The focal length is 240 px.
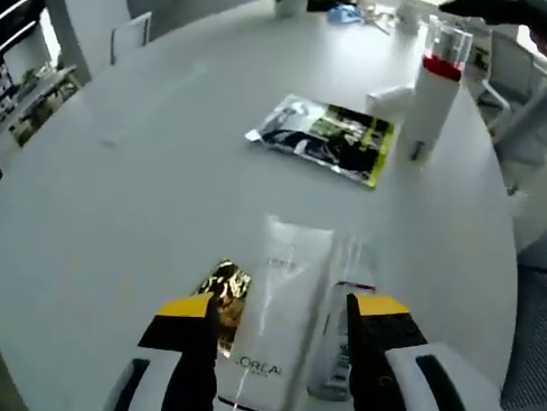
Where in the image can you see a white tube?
(273, 328)

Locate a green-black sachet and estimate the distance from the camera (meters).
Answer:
(323,138), 0.264 meters

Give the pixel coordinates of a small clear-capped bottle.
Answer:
[338, 338]

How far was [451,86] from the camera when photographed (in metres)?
0.139

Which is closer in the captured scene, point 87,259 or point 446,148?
point 87,259

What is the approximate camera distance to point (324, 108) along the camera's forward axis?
0.985 feet

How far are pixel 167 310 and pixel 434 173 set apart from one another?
0.933 feet

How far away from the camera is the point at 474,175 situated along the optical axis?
0.219 meters

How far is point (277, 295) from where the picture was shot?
6.06 inches

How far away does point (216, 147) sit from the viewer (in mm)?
278

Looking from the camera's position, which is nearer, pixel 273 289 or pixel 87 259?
pixel 273 289

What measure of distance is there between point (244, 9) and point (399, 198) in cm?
132.4

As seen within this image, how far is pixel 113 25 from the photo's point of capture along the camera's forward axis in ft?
4.768

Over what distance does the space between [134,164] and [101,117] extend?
0.252m

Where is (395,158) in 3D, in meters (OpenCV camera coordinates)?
(0.141, -0.053, 0.244)

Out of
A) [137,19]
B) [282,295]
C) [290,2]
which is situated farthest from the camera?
[137,19]

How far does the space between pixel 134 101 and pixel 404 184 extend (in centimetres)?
49.9

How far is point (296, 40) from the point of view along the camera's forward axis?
50.6 centimetres

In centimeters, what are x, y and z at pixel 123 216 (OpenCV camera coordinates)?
(-17.1, 1.5, 23.1)

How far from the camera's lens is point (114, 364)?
14.1 centimetres
